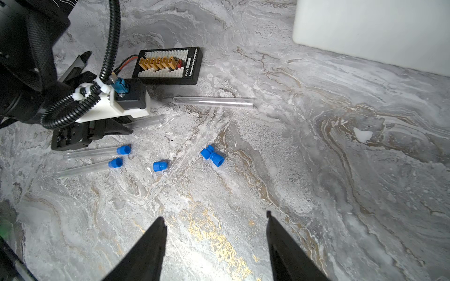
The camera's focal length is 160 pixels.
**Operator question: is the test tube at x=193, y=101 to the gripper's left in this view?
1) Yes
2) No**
1)

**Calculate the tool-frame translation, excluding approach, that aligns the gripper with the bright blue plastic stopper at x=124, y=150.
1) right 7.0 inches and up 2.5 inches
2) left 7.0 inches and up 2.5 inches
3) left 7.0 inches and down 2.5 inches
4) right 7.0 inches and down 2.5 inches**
3)

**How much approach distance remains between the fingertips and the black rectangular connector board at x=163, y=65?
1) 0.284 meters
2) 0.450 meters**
1)

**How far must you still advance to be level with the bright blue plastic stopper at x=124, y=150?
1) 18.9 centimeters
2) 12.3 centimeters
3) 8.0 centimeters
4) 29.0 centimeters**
1)

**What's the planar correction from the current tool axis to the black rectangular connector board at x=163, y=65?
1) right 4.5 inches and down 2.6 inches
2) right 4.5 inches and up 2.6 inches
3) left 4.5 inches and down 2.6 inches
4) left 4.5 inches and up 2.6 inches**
4)

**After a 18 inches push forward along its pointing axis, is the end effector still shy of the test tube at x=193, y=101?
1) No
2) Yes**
1)

